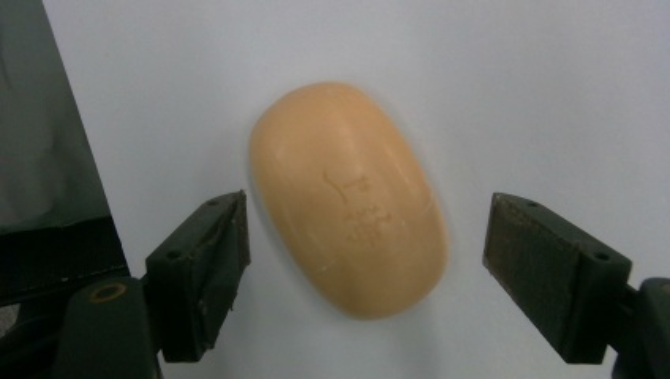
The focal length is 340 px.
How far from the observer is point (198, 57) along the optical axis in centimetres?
15.0

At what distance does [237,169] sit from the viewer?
0.509 ft

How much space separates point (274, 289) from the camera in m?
0.159

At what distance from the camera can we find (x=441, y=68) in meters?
0.161

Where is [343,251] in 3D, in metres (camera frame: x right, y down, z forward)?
(0.004, 0.024, 0.133)

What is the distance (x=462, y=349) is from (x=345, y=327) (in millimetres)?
60

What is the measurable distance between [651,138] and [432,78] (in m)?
0.117

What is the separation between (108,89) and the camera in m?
0.148

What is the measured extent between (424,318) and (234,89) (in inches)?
5.49

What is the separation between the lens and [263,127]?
13.9cm

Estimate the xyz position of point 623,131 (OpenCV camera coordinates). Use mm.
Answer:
(144, -29, 170)

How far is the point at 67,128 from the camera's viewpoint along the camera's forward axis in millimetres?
212

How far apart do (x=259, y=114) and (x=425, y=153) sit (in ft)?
0.261

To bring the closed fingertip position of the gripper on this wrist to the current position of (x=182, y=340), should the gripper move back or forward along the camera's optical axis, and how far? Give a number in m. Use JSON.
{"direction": "back", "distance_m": 0.046}

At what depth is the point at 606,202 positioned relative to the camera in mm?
172

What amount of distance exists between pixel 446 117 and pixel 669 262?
0.461 ft

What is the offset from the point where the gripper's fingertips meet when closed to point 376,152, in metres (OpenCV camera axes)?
(0.008, -0.021, 0.021)

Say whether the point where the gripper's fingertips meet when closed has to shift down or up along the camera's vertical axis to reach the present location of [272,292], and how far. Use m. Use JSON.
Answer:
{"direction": "down", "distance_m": 0.042}

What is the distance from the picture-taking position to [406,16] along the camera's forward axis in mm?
155

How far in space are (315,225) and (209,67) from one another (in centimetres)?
8.4

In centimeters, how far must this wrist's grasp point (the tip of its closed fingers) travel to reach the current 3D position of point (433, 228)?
4.7

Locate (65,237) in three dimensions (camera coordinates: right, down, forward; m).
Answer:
(-0.243, 0.044, 0.308)
